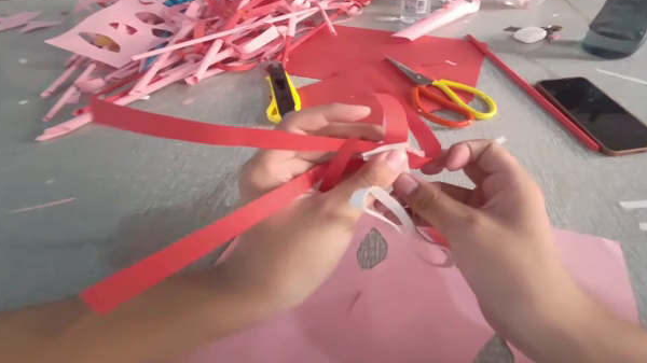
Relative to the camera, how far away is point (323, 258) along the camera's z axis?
8.16 inches

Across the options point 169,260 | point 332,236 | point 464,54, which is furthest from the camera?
point 464,54

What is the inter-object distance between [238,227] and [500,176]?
14.9 centimetres

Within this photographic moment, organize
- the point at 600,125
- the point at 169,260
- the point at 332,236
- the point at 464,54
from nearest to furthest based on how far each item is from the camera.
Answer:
the point at 169,260 → the point at 332,236 → the point at 464,54 → the point at 600,125

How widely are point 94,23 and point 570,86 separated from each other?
0.83 meters

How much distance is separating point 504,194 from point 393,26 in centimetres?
55.1

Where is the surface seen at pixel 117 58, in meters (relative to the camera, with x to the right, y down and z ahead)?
(-0.299, -0.238, 0.527)

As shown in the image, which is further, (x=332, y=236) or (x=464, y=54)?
(x=464, y=54)

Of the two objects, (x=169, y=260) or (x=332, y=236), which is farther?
(x=332, y=236)

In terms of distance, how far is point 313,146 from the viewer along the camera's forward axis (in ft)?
0.67

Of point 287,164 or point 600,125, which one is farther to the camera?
point 600,125

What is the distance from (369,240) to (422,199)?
0.356 ft

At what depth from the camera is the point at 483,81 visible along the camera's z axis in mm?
414

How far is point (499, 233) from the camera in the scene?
17.6cm

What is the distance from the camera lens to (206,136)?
19.8 cm

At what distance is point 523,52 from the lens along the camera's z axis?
449 mm

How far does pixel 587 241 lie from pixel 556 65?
0.35m

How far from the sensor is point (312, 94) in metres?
0.45

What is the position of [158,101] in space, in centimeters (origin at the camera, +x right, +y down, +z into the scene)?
(-21.4, -14.1, 48.2)

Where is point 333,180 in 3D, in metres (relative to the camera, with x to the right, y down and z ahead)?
(0.007, -0.001, 0.218)

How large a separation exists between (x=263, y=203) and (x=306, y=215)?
0.02 meters

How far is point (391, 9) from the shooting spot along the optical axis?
0.60 meters

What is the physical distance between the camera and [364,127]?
0.695 feet
